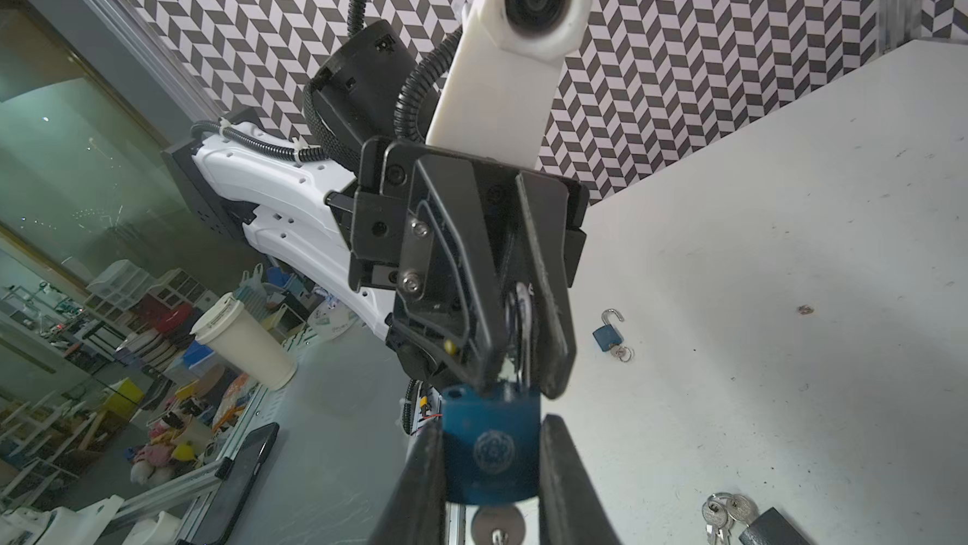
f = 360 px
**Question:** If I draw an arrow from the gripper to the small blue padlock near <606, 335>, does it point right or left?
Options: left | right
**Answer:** right

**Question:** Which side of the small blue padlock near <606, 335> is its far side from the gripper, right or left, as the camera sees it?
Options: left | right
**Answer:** right

